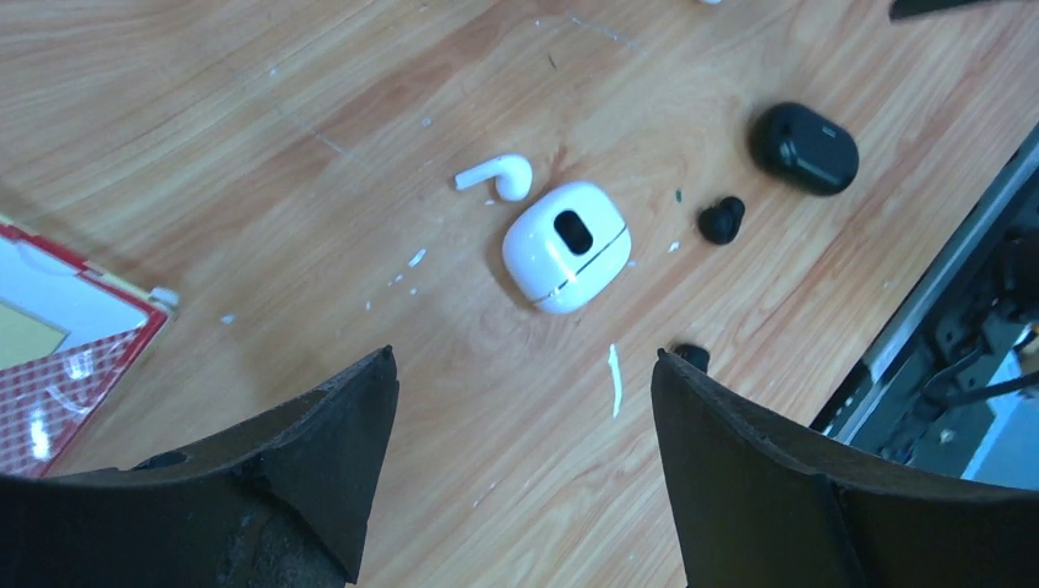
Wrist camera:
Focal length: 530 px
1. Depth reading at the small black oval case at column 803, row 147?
Approx. 26.5 centimetres
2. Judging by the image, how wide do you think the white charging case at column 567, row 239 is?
Approx. 5.2 centimetres
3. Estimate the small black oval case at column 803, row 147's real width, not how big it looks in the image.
Approx. 3.6 centimetres
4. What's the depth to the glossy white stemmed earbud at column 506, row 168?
Approx. 21.1 centimetres
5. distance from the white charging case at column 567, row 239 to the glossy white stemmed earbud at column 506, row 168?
Approx. 3.7 centimetres
